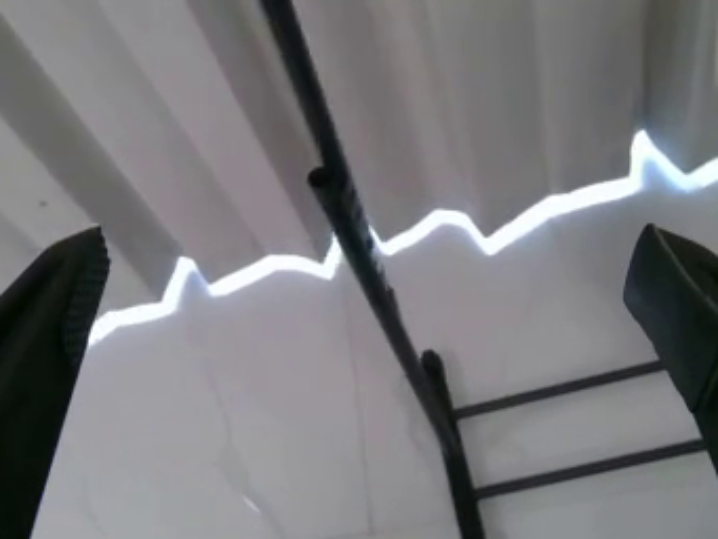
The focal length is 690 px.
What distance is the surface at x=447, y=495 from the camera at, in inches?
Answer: 46.4 inches from the camera.
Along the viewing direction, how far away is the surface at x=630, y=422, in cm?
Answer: I'd say 117.4 centimeters.
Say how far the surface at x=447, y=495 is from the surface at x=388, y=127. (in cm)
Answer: Estimated: 66.7 centimeters.
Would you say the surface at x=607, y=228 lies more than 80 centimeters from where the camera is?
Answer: yes
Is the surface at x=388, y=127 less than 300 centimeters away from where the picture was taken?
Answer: yes
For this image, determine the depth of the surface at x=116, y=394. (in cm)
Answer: 142.0 centimeters or so.
